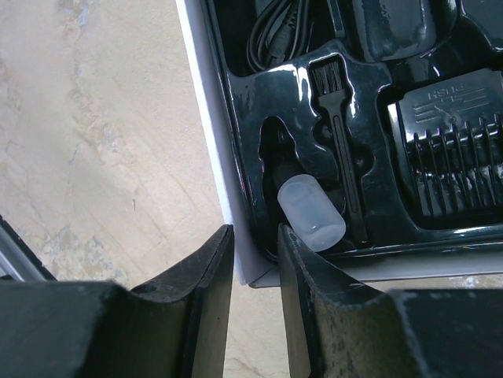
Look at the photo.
[request] What's the distance from the claw tips to the small brush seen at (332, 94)?
[reply] roughly 2.8 inches
[request] What's the straight-line gap from fingertip to the small translucent bottle?
[reply] roughly 1.2 inches
